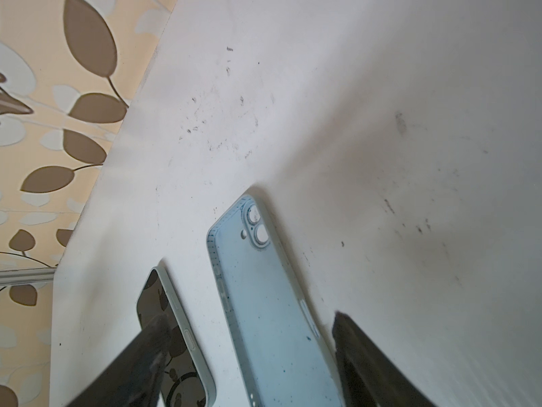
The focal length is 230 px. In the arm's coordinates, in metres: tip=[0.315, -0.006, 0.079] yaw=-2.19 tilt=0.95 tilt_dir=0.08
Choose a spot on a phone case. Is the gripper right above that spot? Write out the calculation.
Phone case: pixel (286, 362)
Where the gripper would land: (324, 302)
Offset right in the picture ≈ -0.030 m
Offset up in the picture ≈ -0.040 m
Picture right, in the arm's axes = (cos(yaw), sin(yaw)) = (cos(-2.19), sin(-2.19)) = (-0.580, -0.814)
Picture up, in the arm's axes = (-sin(yaw), cos(yaw)) = (0.814, -0.580)
Move = offset right · picture right + offset up · picture up = -0.030 · (-0.580, -0.814) + (-0.040) · (0.814, -0.580) = (-0.015, 0.048) m
Target = tip + move = (0.315, -0.006) + (-0.015, 0.048) = (0.300, 0.042) m
Length of the move = √((-0.015)² + 0.048²) = 0.050 m
Lined up (within 0.02 m)? 0.050 ≥ 0.02, so no
